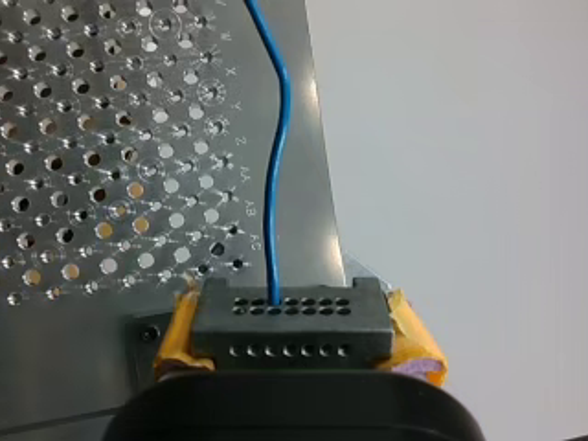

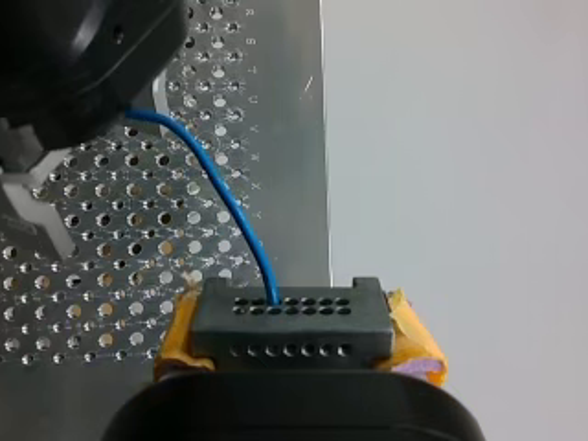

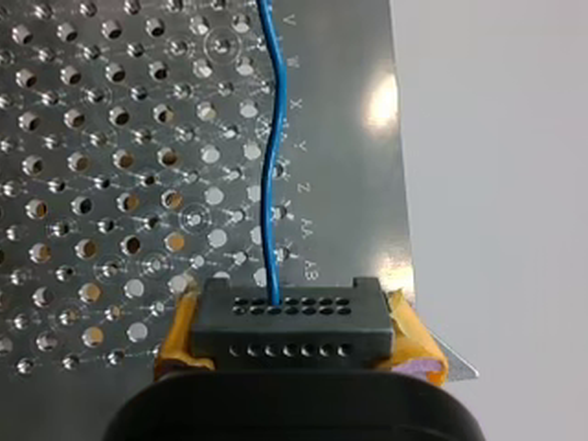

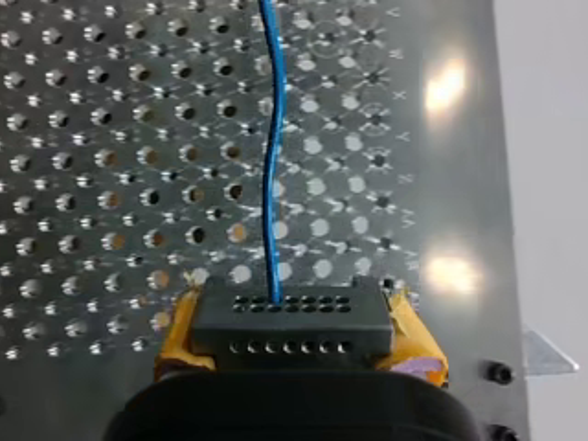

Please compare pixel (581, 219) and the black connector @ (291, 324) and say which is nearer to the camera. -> The black connector @ (291, 324).
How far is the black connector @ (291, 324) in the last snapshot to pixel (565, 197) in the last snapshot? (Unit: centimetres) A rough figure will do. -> 22cm.
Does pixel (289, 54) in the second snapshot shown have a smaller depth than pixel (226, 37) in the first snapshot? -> Nope.
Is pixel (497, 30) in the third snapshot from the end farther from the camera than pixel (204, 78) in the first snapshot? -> Yep.
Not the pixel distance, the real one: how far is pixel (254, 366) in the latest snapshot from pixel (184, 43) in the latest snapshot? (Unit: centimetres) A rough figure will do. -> 20cm.
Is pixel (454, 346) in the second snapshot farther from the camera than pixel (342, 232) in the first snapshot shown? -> Yep.
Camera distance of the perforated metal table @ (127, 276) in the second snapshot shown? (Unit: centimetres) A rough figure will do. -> 37cm.
